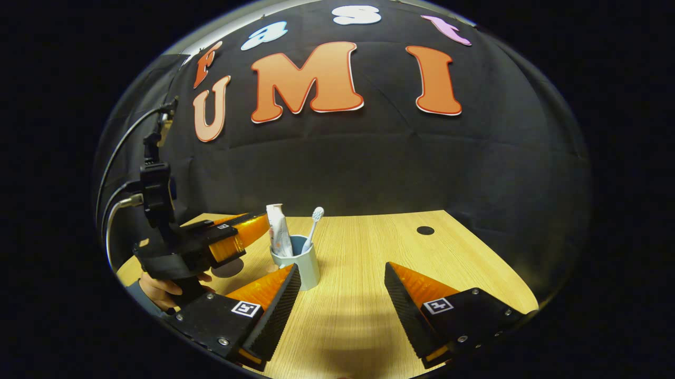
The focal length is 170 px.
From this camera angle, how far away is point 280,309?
0.079 metres

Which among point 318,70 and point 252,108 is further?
point 252,108

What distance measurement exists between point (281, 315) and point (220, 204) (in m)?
0.739

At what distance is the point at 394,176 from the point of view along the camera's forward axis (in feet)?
1.573

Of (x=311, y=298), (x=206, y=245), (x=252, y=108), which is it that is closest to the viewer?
(x=206, y=245)

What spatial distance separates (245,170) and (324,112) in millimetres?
350

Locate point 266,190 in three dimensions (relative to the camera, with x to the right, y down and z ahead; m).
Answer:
(-0.256, -0.017, 0.559)

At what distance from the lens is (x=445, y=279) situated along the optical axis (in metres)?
0.221

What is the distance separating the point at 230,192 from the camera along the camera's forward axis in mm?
588

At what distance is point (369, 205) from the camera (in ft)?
1.754

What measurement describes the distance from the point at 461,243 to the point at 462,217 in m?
0.240

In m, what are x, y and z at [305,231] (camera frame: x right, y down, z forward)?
(-0.099, 0.123, 0.476)

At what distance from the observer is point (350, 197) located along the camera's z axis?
1.742 feet

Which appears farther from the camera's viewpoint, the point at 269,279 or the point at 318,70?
the point at 318,70

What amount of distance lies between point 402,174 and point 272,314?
0.485 meters

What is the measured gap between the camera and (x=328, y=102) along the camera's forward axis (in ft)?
1.310

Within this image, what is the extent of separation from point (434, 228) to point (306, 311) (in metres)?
0.393

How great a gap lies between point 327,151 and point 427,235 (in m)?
0.376

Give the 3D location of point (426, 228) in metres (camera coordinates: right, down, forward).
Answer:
(0.241, 0.106, 0.419)

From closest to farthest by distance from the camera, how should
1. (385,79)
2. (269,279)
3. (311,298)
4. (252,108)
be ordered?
1. (269,279)
2. (311,298)
3. (385,79)
4. (252,108)

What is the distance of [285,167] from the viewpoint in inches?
20.06

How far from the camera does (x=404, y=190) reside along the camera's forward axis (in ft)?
1.630

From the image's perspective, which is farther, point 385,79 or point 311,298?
point 385,79
